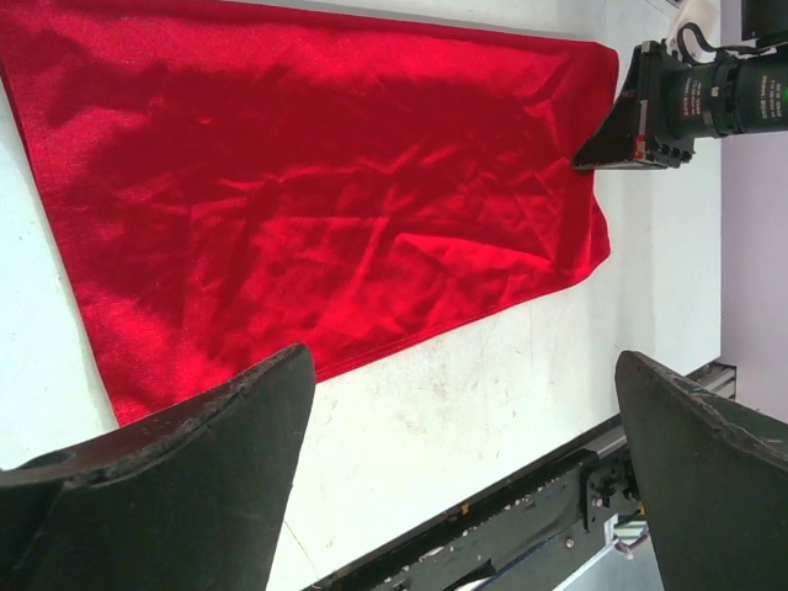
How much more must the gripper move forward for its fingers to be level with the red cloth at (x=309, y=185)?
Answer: 19.3 cm
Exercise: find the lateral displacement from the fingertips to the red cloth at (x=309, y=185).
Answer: left: 10.0 cm
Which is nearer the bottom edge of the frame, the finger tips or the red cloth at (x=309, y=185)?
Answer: the finger tips
